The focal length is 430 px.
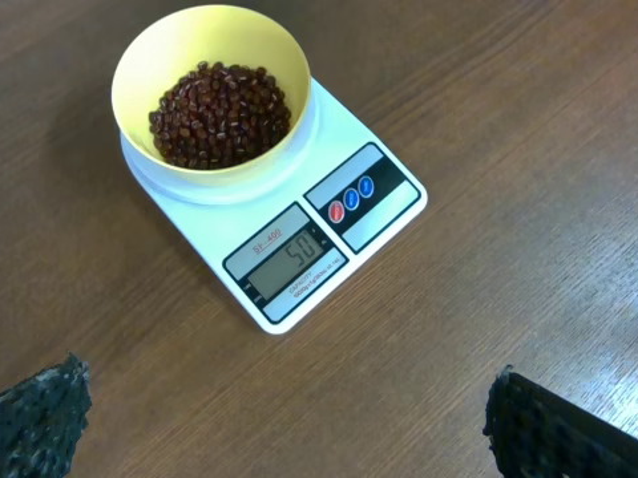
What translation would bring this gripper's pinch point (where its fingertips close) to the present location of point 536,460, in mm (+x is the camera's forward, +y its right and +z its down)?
(-10, 48, 9)

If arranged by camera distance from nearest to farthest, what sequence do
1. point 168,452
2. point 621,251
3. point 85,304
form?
point 168,452
point 85,304
point 621,251

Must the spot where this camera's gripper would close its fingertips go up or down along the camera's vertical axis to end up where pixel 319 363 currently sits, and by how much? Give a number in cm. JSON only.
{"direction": "down", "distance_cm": 4.9}

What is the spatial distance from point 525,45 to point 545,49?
17mm

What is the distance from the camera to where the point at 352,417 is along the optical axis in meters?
0.28

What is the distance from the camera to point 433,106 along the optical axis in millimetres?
359

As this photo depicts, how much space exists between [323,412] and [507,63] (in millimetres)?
323

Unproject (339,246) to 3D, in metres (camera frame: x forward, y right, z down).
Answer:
(0.299, 0.014, 0.005)

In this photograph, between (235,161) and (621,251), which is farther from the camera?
(621,251)

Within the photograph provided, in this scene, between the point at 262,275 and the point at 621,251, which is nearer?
the point at 262,275

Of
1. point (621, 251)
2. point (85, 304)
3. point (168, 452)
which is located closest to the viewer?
point (168, 452)

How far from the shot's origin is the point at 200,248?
286mm

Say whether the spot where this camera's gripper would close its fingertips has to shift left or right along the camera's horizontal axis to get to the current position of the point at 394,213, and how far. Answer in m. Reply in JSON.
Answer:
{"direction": "right", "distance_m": 0.059}

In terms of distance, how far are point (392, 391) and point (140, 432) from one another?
0.17m

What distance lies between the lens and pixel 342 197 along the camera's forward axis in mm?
307

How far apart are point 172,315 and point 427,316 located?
176 mm

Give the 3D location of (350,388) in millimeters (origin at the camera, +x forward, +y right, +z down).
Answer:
(285, 20, 98)

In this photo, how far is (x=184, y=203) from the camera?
29.4cm

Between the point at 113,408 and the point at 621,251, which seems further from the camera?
the point at 621,251

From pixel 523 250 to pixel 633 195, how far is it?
4.07 inches

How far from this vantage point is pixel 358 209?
30.6 cm

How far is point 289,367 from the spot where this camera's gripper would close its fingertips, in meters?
0.20

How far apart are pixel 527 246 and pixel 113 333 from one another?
0.30 m

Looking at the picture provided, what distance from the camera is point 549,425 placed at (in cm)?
8.0

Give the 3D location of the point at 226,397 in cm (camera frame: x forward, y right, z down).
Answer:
(27.8, -6.0, 10.4)

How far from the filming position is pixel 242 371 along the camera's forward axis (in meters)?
0.28

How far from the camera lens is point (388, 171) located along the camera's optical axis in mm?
316
